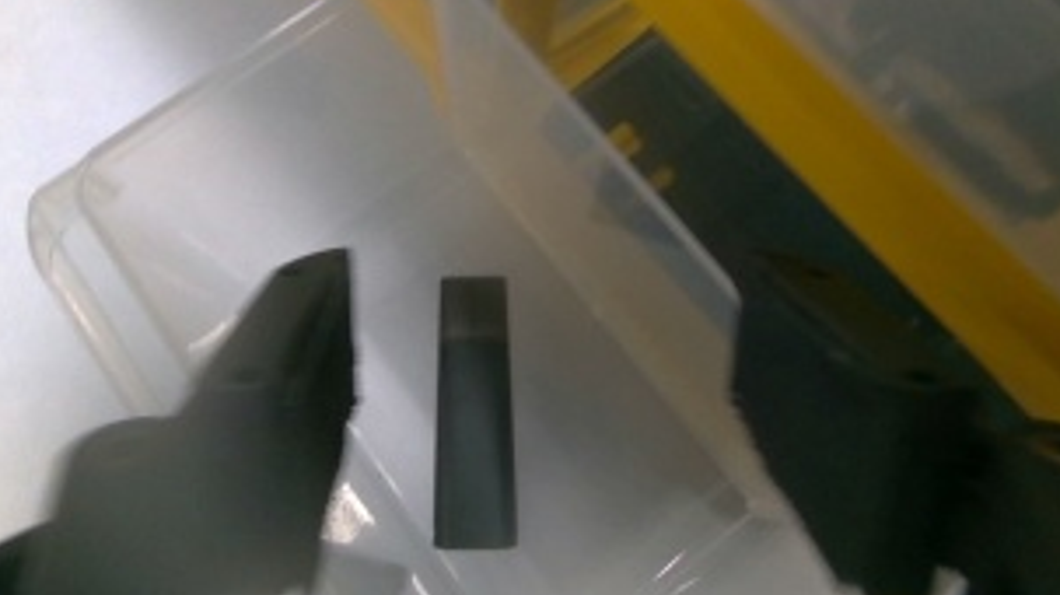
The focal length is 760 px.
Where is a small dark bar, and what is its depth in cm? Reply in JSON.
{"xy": [474, 407], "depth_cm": 17.2}
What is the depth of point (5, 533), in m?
0.19
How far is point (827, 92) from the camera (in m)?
0.10
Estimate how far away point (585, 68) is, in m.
0.20
